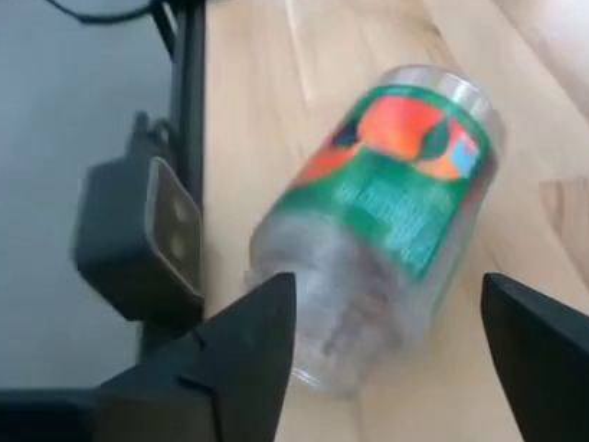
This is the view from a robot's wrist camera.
Compute the depth of the green-labelled bottle at column 385, row 221 in camera coordinates.
=> 0.135 m
From where the camera is, is pixel column 513, row 406 the more distant one compared to pixel column 582, row 385? Write 1 for yes and 0 for no.
=> 1
Determine the distance from the green-labelled bottle at column 385, row 221 to pixel column 547, row 197.
=> 0.107 m
What is the Euclidean distance between pixel column 582, row 385 and pixel column 501, row 107?
=> 0.204 m
